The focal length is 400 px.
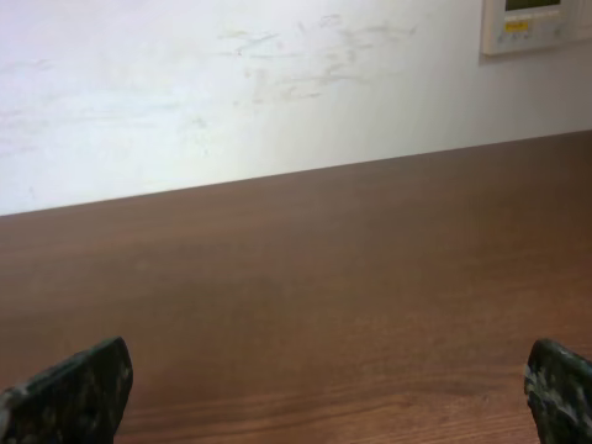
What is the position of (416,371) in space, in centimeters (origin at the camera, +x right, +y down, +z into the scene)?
(8.7, 10.8, 28.2)

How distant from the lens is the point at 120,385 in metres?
0.094

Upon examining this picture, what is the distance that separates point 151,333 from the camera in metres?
0.363

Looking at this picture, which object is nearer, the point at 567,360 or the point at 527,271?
the point at 567,360

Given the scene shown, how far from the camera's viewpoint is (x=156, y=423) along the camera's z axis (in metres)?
0.283

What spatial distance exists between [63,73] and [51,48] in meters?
0.030

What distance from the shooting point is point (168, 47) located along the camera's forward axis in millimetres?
532

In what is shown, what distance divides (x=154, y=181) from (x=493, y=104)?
529 millimetres

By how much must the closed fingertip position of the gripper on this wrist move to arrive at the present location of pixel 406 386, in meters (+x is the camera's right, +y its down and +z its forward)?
(0.070, 0.081, 0.179)

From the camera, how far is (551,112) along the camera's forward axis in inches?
23.51

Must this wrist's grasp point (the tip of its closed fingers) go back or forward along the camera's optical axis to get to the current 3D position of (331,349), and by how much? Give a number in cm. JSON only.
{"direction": "forward", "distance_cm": 21.9}

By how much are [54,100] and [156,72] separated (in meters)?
0.142

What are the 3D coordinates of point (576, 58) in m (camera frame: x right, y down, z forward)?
(0.418, -0.244, 0.559)

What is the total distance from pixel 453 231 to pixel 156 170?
1.416 feet

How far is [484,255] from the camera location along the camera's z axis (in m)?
0.384

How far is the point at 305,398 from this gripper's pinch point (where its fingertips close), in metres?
0.205

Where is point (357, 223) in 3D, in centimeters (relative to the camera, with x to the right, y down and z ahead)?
(7.3, 0.2, 47.0)

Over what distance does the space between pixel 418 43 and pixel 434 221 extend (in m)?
0.263

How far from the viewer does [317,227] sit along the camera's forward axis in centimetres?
47.5

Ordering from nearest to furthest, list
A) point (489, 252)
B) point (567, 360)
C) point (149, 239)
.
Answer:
point (567, 360)
point (489, 252)
point (149, 239)

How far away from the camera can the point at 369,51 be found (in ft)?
1.783

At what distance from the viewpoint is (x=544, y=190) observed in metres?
0.472

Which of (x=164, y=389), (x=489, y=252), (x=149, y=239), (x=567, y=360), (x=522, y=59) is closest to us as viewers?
(x=567, y=360)

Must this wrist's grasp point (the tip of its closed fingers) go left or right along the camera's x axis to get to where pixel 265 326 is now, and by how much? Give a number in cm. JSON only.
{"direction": "left", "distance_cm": 3.2}

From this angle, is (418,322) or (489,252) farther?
(489,252)

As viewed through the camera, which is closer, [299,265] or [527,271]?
[527,271]

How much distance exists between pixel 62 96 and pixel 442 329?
555 millimetres
